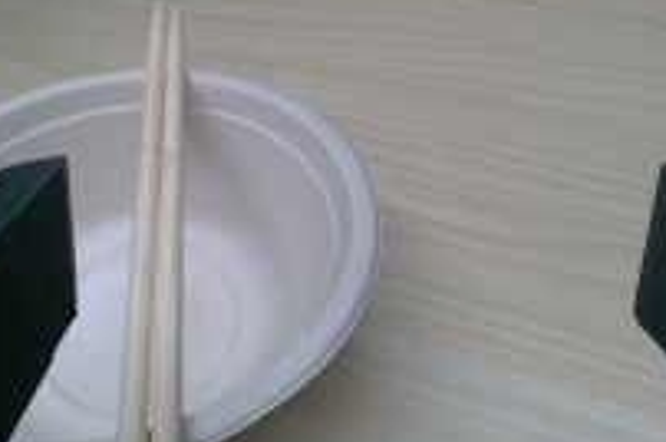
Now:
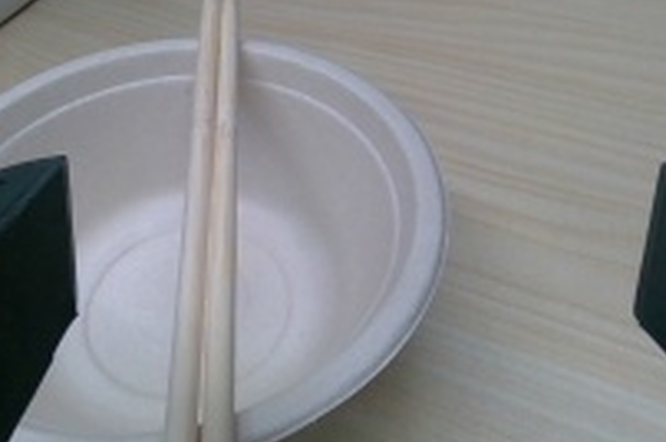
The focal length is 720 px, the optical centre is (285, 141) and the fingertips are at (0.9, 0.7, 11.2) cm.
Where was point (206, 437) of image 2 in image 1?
[155, 439]
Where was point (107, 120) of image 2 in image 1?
[58, 150]
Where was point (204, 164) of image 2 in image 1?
[152, 188]
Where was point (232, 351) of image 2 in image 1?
[180, 360]
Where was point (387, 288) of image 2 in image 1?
[325, 297]
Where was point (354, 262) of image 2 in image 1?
[296, 275]
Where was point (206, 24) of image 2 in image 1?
[152, 56]
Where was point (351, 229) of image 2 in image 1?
[293, 245]
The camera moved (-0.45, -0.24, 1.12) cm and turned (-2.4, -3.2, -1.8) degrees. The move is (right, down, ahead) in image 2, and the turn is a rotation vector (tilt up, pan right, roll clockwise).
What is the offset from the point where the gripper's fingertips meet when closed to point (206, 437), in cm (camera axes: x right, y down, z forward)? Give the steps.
Match in image 1: (155, 439)
Lens distortion: small
Without the rotation = (155, 439) rotated by (2.4, 3.2, 1.8) degrees = (189, 398)
Shift in y = 398 - 437 = -39 px
Pixels from centre = 398 - 141 = 257 px
Depth = (focal length × move down - pixels from centre × move ahead) / shift = (720 × (-0.24) - 257 × 1.12) / (-39) = (-172.8 - 287.84) / (-39) = -460.64 / (-39) = 11.8 cm
Right of the camera = (x - centre x) × depth / focal length = (206 - 285) × 11.8 / 720 = -1.3 cm
Down from the camera = (y - centre y) × depth / focal length = (437 - 141) × 11.8 / 720 = 4.9 cm
Offset = (right, down, depth) - fingertips = (-1.3, 4.9, 11.8) - (0.9, 0.7, 11.2) = (-2.2, 4.2, 0.6) cm
Between the fingers? no
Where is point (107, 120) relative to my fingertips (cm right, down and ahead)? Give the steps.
Match in image 1: (58, 150)
Lens distortion: small
Without the rotation = (58, 150) rotated by (2.4, 3.2, 1.8) degrees = (102, 114)
Shift in y = 114 - 120 = -6 px, too small to triangulate
Depth ≈ 21.4 cm
Right of the camera = (x - centre x) × depth / focal length = (107 - 285) × 21.4 / 720 = -5.3 cm
Down from the camera = (y - centre y) × depth / focal length = (120 - 141) × 21.4 / 720 = -0.6 cm
Offset = (right, down, depth) - fingertips = (-5.3, -0.6, 21.4) - (0.9, 0.7, 11.2) = (-6.2, -1.3, 10.2) cm
Between the fingers? no
